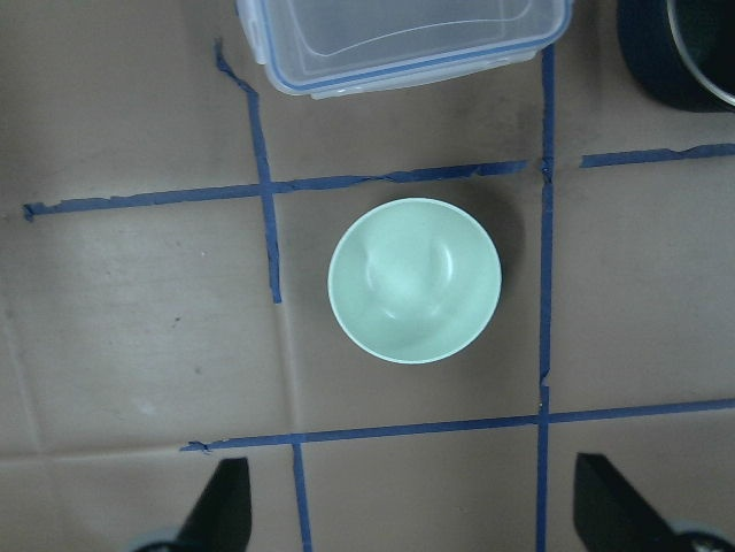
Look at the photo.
<question>how far from the bowl at pixel (415,269) are the gripper tips right now
A) 32.9 in
B) 19.3 in
C) 11.3 in</question>
<answer>C</answer>
